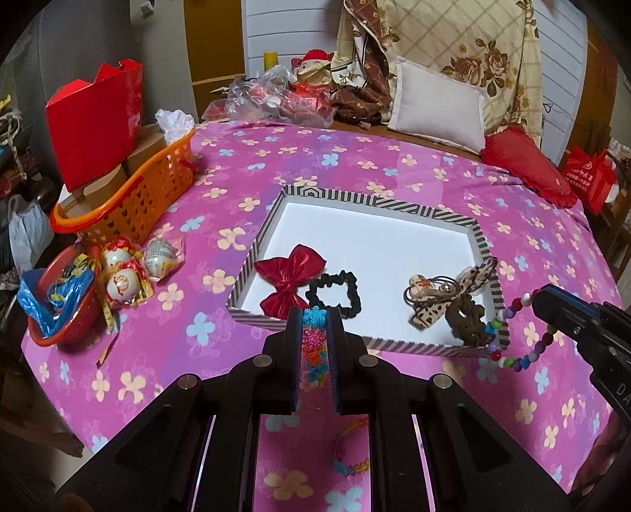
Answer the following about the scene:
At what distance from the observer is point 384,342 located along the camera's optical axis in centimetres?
22.0

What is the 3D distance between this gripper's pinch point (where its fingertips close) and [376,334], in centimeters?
15.3

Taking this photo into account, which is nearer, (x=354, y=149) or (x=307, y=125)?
(x=354, y=149)

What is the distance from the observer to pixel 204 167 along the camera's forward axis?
19.47 inches

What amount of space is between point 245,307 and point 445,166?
553mm

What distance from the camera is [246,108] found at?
0.666 metres

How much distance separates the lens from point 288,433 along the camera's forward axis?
187 mm

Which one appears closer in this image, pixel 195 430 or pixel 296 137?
pixel 195 430

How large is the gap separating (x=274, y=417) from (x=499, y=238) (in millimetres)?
468

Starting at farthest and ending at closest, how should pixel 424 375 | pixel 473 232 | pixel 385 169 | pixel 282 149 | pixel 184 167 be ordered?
pixel 282 149 → pixel 385 169 → pixel 184 167 → pixel 473 232 → pixel 424 375

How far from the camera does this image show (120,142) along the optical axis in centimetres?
26.6

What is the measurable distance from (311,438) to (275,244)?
0.819 ft

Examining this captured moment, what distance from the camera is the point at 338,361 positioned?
3.18 inches

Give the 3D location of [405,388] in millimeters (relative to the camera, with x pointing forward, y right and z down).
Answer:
(68, 31, 44)

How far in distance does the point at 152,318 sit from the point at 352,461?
11.29 inches

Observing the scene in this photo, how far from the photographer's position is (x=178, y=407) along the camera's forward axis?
5.3 centimetres

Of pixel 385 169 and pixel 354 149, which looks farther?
pixel 354 149

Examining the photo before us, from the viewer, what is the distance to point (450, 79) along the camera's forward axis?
680 millimetres

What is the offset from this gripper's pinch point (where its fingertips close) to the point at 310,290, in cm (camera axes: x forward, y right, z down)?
(15.4, -0.1, 0.4)

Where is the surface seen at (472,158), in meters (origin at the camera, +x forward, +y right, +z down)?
(0.683, 0.578, -0.356)

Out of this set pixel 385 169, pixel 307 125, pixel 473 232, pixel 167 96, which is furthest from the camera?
pixel 167 96

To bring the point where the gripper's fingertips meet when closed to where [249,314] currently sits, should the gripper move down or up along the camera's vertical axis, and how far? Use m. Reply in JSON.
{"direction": "down", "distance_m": 0.023}

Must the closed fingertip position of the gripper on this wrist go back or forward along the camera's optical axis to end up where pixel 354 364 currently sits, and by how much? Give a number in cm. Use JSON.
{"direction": "back", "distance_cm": 5.2}

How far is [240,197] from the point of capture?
42.0 centimetres

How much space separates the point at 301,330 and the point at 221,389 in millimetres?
44

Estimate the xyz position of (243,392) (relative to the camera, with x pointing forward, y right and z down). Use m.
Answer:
(0.063, -0.021, 0.040)

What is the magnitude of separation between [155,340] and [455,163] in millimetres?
738
